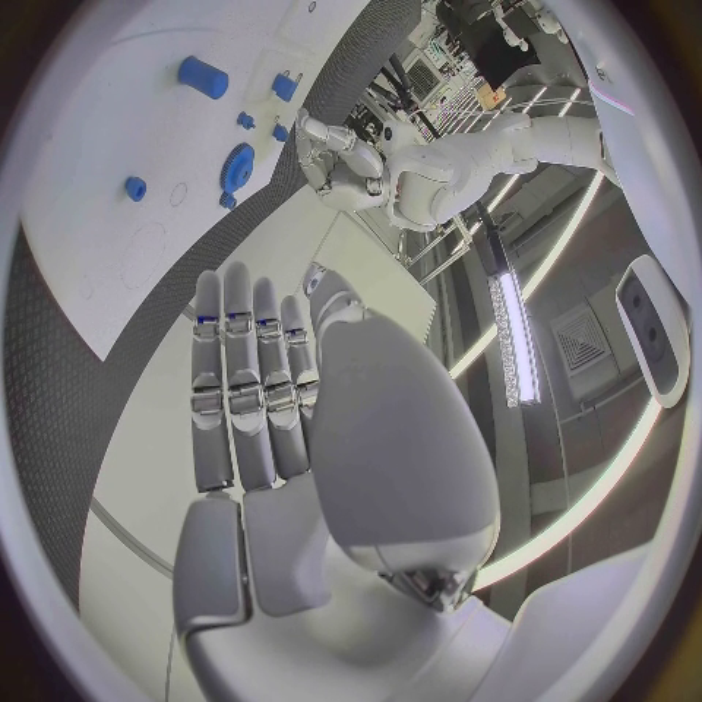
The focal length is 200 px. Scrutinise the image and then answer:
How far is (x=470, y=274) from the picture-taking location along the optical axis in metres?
2.458

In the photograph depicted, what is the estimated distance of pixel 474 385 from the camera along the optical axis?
2225 millimetres

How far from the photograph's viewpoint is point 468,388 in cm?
225.8

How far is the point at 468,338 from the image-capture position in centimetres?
230.7

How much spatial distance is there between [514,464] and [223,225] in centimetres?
270.9

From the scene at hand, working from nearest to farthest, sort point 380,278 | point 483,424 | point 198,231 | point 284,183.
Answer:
point 198,231 → point 284,183 → point 380,278 → point 483,424

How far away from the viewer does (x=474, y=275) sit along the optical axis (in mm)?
2422

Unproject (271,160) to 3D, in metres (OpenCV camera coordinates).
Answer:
(-0.138, -0.290, 0.290)

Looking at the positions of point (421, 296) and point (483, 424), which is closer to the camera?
point (421, 296)

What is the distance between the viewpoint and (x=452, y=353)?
226.0 cm

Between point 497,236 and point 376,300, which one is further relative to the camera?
point 376,300

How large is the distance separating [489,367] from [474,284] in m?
0.970

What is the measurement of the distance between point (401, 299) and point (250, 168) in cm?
120.0

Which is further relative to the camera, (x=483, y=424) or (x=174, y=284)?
(x=483, y=424)

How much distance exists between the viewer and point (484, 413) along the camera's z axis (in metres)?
2.055

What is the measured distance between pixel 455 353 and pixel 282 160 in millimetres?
2595

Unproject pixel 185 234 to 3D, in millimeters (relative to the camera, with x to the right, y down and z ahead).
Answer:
(-209, -123, 190)

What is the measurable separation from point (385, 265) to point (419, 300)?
32.2 centimetres

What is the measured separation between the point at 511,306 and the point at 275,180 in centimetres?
75.9

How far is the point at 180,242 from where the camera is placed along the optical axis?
0.189 m

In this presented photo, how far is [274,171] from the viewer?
343mm

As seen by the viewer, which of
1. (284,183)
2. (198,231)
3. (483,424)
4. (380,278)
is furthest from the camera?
(483,424)

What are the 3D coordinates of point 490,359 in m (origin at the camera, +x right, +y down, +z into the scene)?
(1.880, 0.073, 2.138)
